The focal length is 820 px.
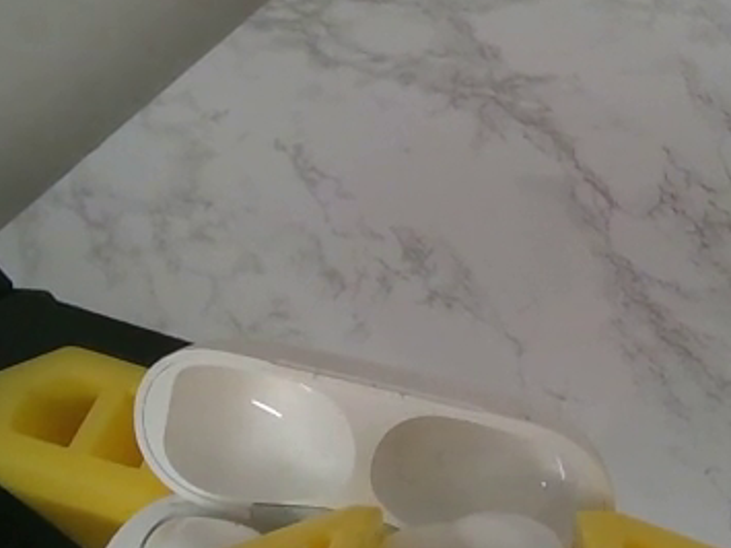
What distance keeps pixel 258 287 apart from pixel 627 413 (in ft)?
0.847

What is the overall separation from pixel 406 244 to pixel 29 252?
308 mm

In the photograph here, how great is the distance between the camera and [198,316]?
564 millimetres

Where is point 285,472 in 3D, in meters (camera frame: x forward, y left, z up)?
(0.105, 0.010, -0.025)

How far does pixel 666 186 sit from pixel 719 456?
174mm

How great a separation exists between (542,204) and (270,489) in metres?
0.431

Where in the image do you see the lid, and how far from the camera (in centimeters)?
[363, 450], 10.0 centimeters

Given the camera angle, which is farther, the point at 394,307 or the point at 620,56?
the point at 620,56

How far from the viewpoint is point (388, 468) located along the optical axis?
0.100 metres

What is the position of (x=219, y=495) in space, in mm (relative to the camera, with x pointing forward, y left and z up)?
(107, 18, -28)

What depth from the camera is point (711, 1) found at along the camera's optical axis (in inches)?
21.75

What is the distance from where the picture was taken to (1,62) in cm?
67.9

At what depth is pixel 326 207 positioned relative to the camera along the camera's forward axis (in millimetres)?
576

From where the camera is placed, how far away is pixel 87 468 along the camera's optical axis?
4.70 inches

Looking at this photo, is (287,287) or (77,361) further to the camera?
(287,287)

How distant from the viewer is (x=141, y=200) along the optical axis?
647mm

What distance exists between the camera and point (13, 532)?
5.61 inches
